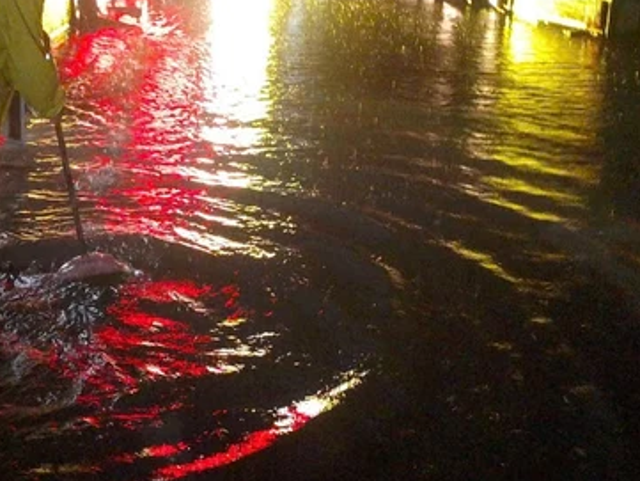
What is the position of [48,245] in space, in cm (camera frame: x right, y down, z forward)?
(-145, 3, 576)

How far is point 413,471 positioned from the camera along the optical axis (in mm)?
3653

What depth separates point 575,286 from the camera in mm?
5517

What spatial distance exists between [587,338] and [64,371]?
2241mm

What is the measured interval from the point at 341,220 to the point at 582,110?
4.68m

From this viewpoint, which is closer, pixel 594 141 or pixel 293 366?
pixel 293 366

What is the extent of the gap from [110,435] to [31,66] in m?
1.47

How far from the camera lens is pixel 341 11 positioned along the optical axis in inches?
781

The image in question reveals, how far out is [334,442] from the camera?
3.79 meters

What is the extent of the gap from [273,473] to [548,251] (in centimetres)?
292

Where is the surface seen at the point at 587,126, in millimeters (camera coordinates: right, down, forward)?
(2256, -971, 9592)

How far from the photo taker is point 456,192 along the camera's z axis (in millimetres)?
7199

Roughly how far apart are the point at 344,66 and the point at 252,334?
322 inches

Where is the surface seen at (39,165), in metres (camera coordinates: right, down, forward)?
(-1.96, -0.52, 7.52)

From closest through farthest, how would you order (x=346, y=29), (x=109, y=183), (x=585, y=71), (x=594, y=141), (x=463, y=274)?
(x=463, y=274) → (x=109, y=183) → (x=594, y=141) → (x=585, y=71) → (x=346, y=29)

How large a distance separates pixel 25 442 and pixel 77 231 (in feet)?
6.76

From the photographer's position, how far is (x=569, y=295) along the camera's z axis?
17.7 feet

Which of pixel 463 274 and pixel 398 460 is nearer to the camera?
pixel 398 460

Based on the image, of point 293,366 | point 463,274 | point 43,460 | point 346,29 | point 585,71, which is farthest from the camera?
point 346,29

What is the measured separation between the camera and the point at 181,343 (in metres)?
4.56

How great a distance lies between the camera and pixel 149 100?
10017 mm

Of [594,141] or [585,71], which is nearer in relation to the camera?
[594,141]

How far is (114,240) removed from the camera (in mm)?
5852
